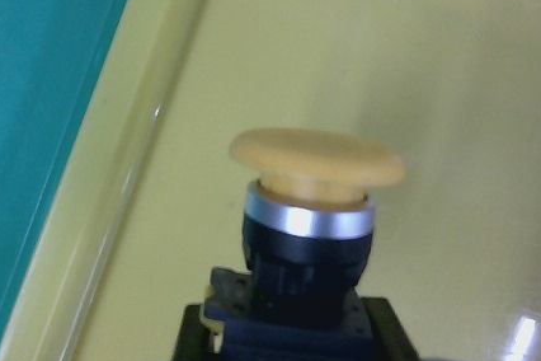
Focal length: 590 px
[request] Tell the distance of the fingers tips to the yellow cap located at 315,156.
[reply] Around 5.7 cm to the yellow cap located at 315,156.
